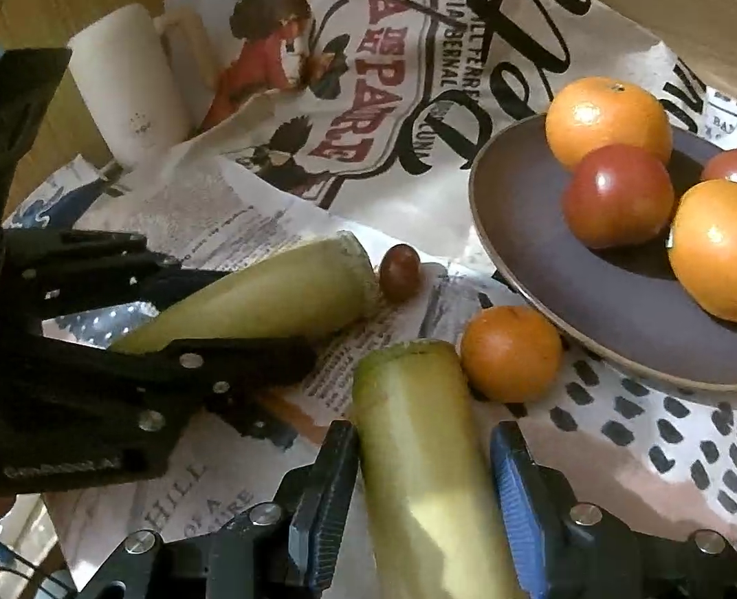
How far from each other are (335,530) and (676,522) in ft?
0.357

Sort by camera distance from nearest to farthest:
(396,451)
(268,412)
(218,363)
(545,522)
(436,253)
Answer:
(545,522), (396,451), (218,363), (268,412), (436,253)

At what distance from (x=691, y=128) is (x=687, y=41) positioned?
7.7 cm

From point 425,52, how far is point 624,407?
0.857 ft

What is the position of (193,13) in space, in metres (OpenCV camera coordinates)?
(-0.165, -0.258, 0.296)

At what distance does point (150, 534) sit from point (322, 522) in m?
0.037

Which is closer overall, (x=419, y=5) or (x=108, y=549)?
(x=108, y=549)

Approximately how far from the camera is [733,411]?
4.43 inches

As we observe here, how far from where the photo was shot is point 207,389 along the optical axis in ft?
0.398

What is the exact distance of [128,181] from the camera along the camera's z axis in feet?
0.894

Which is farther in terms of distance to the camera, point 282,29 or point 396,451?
point 282,29

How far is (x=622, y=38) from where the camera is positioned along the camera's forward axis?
0.221 m

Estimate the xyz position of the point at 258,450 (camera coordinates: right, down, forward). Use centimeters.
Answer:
(-4.0, 5.2, 13.9)

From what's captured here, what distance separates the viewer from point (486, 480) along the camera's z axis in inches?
3.84

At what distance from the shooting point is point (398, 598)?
0.271 ft

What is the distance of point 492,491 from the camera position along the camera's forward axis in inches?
3.79

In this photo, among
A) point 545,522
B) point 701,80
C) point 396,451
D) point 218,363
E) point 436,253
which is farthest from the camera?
point 701,80

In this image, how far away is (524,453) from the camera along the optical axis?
94mm

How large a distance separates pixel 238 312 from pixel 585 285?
134 millimetres

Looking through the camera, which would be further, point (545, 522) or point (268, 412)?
point (268, 412)

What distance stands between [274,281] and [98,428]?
0.080m

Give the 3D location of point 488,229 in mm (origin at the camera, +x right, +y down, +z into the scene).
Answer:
(49, -29, 169)

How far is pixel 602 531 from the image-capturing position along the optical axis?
0.205 feet
